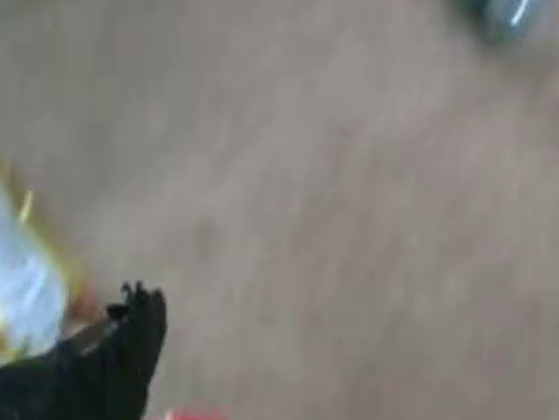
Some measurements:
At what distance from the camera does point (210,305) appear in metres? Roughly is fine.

~0.38 m.

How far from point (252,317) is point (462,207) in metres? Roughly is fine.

~0.13 m.

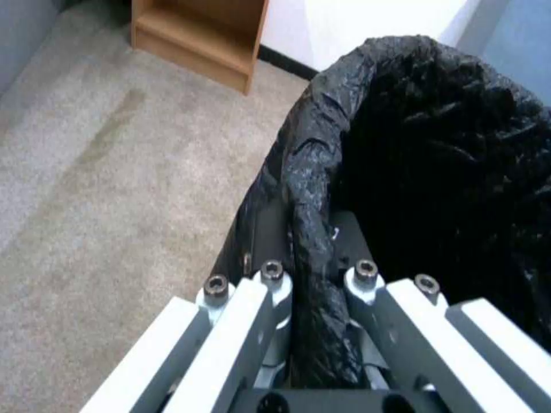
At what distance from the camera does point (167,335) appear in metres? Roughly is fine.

~0.07 m.

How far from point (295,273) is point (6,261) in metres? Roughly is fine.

~0.50 m.

